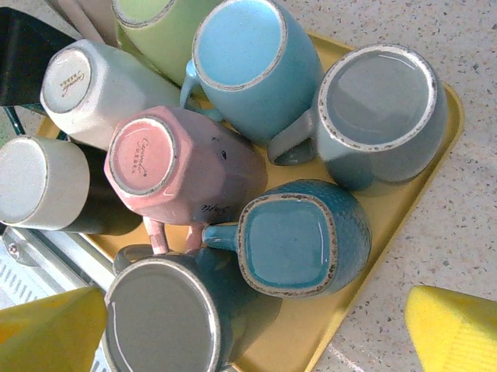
1. Pick the one farther from the gripper's fingertips: the green mug near (161,27) or the grey-blue ceramic mug near (375,122)?
green mug
2. With the grey-blue ceramic mug near (375,122) as the goal, is the required motion of the teal mug near (300,236) to the left or to the right in the image?
right
3. Toward the teal mug near (300,236) in the image: is the grey-blue ceramic mug near (375,122) moved up or down?
down
4. Would a 40 mm advance along the gripper axis leave the fingertips short of the level of the teal mug near (300,236)?
yes
